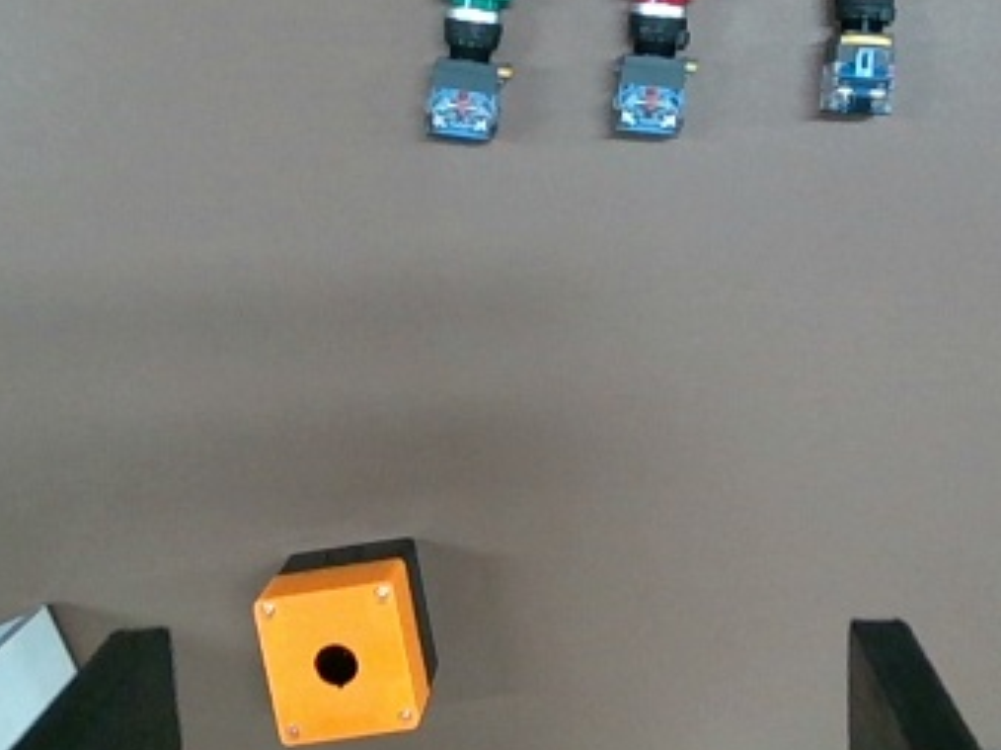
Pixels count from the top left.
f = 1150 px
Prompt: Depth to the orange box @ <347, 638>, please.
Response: Close to 571 mm.

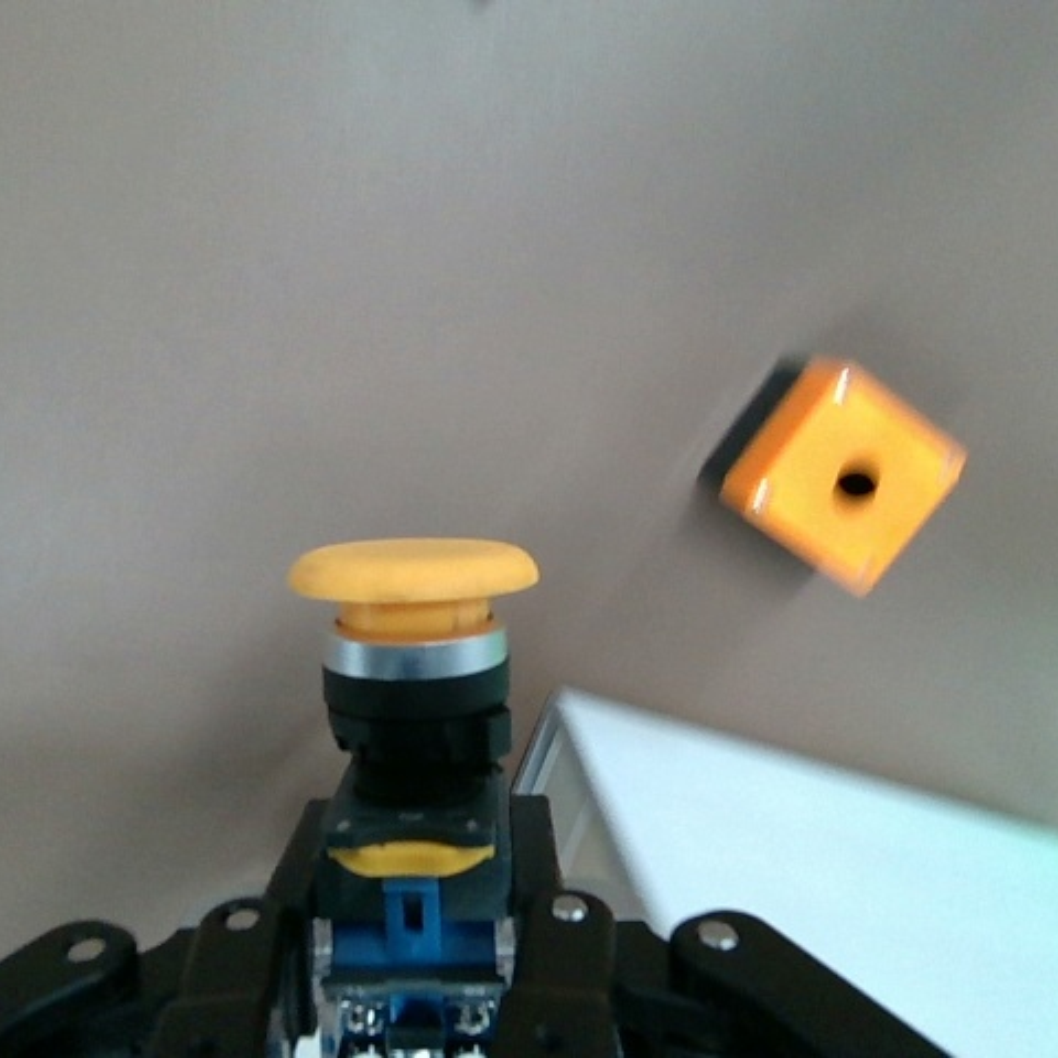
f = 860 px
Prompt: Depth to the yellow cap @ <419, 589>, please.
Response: Close to 132 mm.

